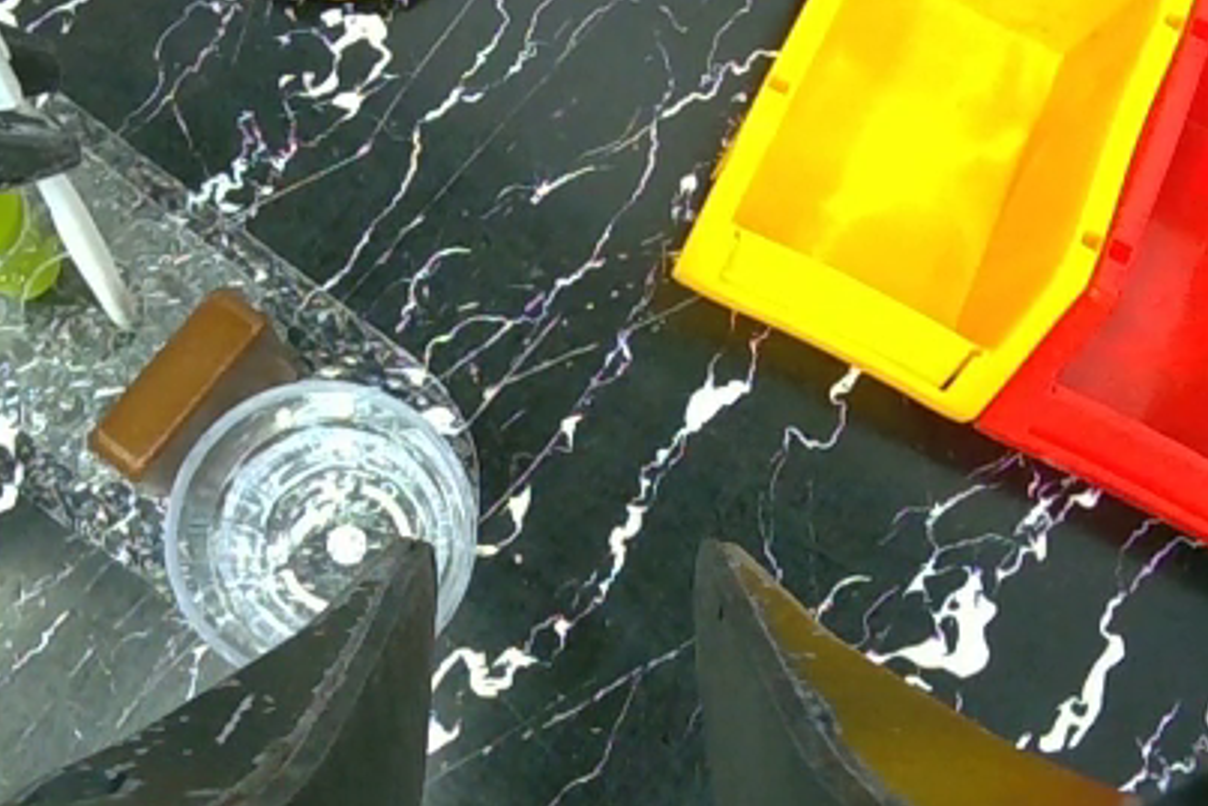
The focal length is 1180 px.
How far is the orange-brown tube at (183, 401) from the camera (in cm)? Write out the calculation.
Actual size ≈ 5.8 cm
Endpoints: (116, 469), (265, 320)
Apparent size = √((265 - 116)² + (469 - 320)²) = 211 px
Distance = focal length × actual size / apparent size = 1180 × 5.8 / 211 = 32.4 cm
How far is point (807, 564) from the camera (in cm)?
43.0
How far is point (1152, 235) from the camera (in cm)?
46.7
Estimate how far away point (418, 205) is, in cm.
43.4
